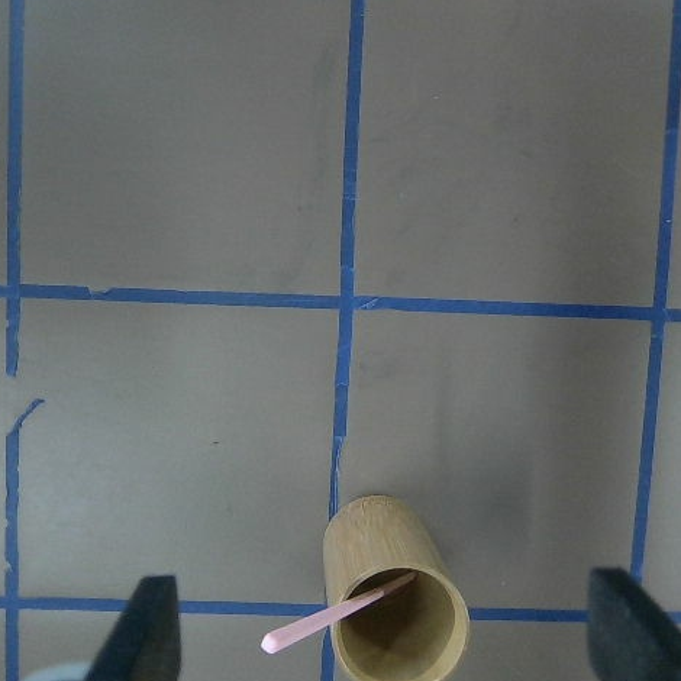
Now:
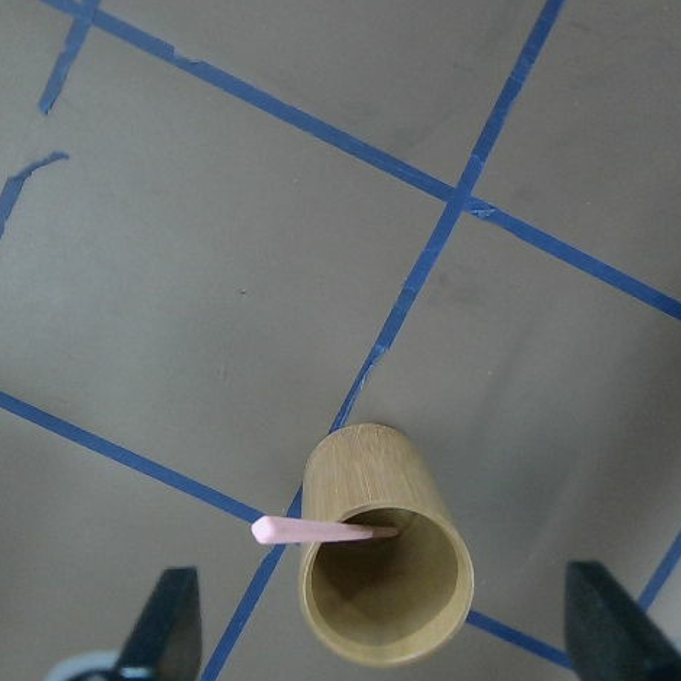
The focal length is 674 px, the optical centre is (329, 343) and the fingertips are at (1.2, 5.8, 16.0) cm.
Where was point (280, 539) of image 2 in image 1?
[287, 643]
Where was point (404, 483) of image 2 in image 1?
[385, 546]
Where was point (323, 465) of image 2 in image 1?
[329, 551]
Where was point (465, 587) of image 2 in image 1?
[460, 608]
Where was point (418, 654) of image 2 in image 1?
[444, 675]
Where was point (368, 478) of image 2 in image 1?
[357, 554]
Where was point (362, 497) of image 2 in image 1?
[355, 573]
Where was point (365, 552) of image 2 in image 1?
[392, 602]
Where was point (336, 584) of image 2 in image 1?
[376, 640]
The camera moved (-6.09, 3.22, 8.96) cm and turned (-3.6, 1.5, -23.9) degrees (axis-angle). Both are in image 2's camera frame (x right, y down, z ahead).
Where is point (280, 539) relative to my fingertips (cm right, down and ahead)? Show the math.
Same point in image 1: (287, 643)
Lens distortion: small
Without the rotation = (287, 643) rotated by (3.6, -1.5, 23.9) degrees = (164, 551)
Shift in x = 164 − 280 = -116 px
Pixels from centre = 164 − 329 = -165 px
Depth = (focal length × move right − pixels from centre × move ahead) / shift = (674 × (-6.09) − (-165) × 8.96) / (-116) = (-4104.66 − (-1478.4)) / (-116) = -2626.26 / (-116) = 22.6 cm
Right of the camera = (x − centre x) × depth / focal length = (280 − 329) × 22.6 / 674 = -1.6 cm
Down from the camera = (y − centre y) × depth / focal length = (539 − 343) × 22.6 / 674 = 6.6 cm
From the fingertips = (right, down, depth) − fingertips = (-1.6, 6.6, 22.6) − (1.2, 5.8, 16.0) = (-2.8, 0.8, 6.6) cm
Would closing now pinch that exact spot? no
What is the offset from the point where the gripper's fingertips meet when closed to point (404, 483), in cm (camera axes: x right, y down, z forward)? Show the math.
Same point in image 1: (385, 546)
Lens distortion: small
Without the rotation = (385, 546) rotated by (3.6, -1.5, 23.9) degrees = (290, 503)
Shift in x = 290 − 404 = -114 px
Pixels from centre = 290 − 329 = -39 px
Depth = (focal length × move right − pixels from centre × move ahead) / shift = (674 × (-6.09) − (-39) × 8.96) / (-114) = (-4104.66 − (-349.44)) / (-114) = -3755.22 / (-114) = 32.9 cm
Right of the camera = (x − centre x) × depth / focal length = (404 − 329) × 32.9 / 674 = 3.7 cm
Down from the camera = (y − centre y) × depth / focal length = (483 − 343) × 32.9 / 674 = 6.8 cm
From the fingertips = (right, down, depth) − fingertips = (3.7, 6.8, 32.9) − (1.2, 5.8, 16.0) = (2.5, 1.0, 16.9) cm
Would closing now pinch that exact spot? no
